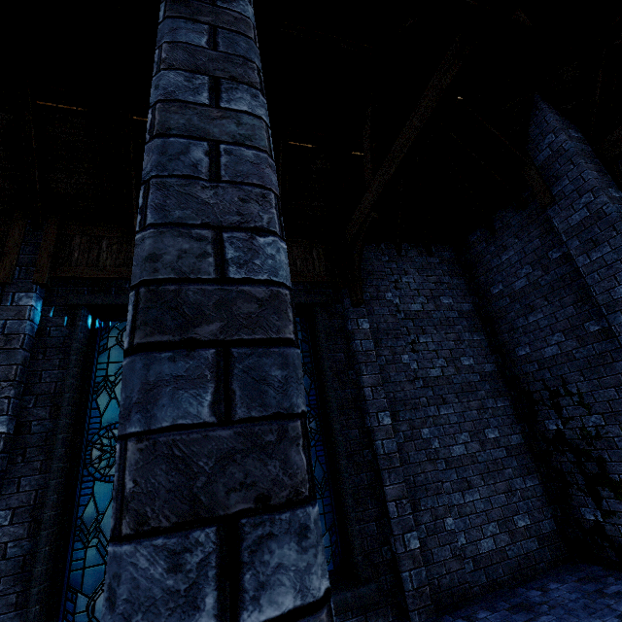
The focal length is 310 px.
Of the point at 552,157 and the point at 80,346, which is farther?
the point at 552,157

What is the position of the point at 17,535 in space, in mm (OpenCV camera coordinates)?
(-3877, 2967, 4102)

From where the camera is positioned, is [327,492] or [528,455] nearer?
[327,492]

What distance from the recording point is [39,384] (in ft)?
15.9

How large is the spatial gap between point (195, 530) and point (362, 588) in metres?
5.69

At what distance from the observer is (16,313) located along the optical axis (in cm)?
493

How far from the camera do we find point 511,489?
20.0 ft

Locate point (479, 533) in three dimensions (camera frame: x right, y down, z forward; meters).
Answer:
(3.03, 3.99, 5.58)

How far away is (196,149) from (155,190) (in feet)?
0.80

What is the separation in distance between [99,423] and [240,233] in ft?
18.2

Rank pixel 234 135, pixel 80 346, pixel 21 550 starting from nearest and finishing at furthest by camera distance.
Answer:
pixel 234 135
pixel 21 550
pixel 80 346

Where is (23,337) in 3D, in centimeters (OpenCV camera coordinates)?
(-445, 41, 482)

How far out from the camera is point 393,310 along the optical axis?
7121 millimetres

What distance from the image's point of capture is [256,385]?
837 millimetres

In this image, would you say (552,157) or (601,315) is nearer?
(601,315)

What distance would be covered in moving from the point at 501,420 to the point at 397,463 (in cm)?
277

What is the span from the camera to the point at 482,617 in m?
4.60

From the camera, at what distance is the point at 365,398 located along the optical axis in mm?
6008

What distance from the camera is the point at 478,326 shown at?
301 inches

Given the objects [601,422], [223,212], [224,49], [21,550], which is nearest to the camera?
[223,212]

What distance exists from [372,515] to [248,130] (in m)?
6.11

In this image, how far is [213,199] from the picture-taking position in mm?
1060

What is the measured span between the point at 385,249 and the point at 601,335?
448cm
